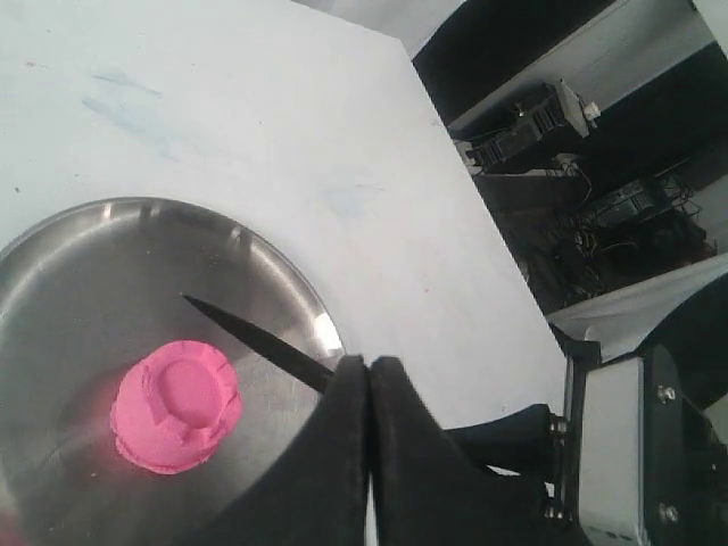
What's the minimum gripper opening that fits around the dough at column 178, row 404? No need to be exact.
7 cm, roughly.

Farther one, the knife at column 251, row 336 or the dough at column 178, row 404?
Looks like the knife.

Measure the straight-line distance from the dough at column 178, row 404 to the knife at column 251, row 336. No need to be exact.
Close to 9 cm.

